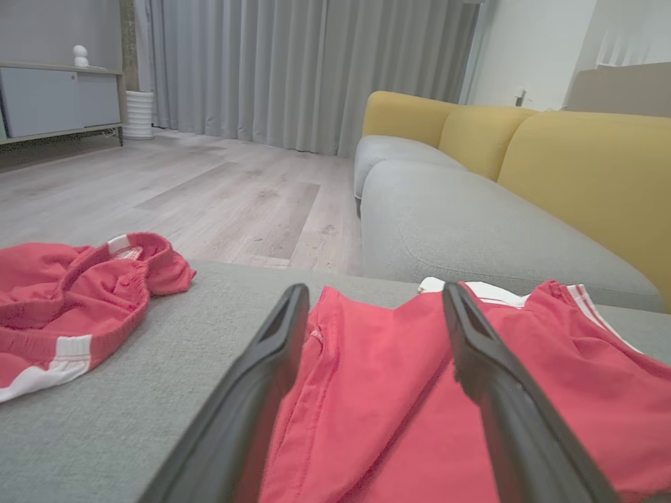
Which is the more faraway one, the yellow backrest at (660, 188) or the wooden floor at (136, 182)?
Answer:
The wooden floor.
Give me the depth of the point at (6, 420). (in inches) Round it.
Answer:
8 inches.
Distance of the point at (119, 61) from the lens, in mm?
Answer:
2803 millimeters.
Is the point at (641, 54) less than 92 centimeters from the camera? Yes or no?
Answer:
No.
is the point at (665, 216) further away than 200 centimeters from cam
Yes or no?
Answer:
No.
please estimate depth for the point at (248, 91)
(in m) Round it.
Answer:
3.47 meters.
